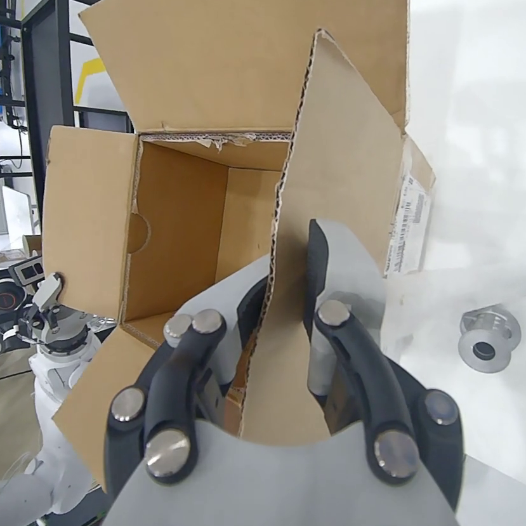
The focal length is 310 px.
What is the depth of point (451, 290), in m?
0.365
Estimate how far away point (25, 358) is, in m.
0.817
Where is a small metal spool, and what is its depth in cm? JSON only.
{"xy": [492, 334], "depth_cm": 29.2}
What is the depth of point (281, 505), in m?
0.053
